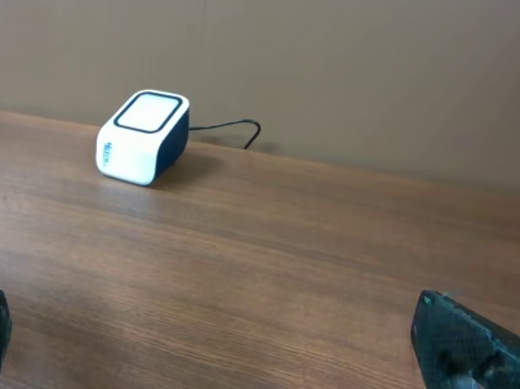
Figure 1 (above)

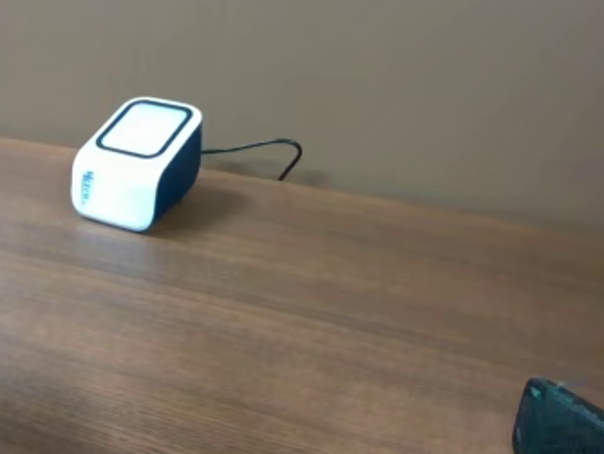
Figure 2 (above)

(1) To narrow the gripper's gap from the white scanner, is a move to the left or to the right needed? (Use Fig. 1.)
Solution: left
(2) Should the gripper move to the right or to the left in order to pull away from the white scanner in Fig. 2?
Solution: right
